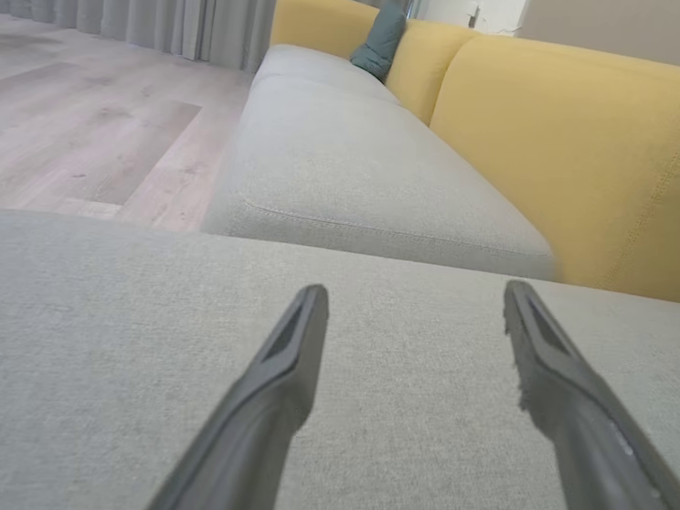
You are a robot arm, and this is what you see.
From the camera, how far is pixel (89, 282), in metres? 0.34
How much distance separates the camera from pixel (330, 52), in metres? 2.66
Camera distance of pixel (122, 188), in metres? 1.34
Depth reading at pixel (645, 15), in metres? 1.03
